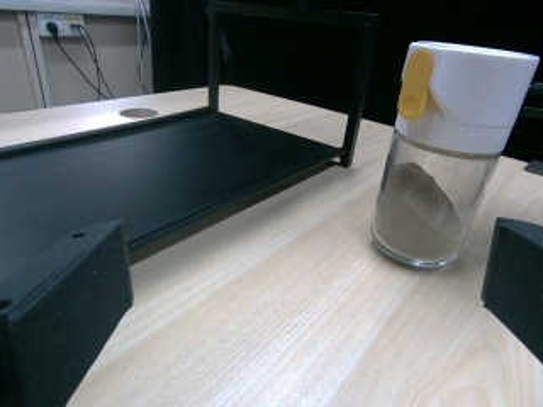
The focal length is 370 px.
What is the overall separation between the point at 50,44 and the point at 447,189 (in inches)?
64.95

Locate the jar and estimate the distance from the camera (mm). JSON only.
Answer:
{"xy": [443, 160], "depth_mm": 168}

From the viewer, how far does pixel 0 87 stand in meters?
1.331

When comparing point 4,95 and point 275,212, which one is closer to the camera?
point 275,212

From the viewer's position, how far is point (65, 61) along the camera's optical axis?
57.69 inches

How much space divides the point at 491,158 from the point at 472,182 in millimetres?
13

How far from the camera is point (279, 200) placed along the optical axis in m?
0.264

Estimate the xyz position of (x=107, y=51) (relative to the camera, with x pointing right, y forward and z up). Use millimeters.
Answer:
(-701, 1583, 651)

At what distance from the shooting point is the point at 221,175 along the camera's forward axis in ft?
0.914

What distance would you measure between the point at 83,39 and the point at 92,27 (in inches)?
2.48

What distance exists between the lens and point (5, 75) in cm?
133.0

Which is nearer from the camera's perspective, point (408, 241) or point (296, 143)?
point (408, 241)

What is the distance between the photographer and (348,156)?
323 millimetres

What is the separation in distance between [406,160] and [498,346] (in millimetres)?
92

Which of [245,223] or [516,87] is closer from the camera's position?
[516,87]

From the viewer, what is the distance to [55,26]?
139.3 cm

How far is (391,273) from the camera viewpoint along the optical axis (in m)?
0.196

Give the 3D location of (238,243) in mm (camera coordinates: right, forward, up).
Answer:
(-19, 212, -23)
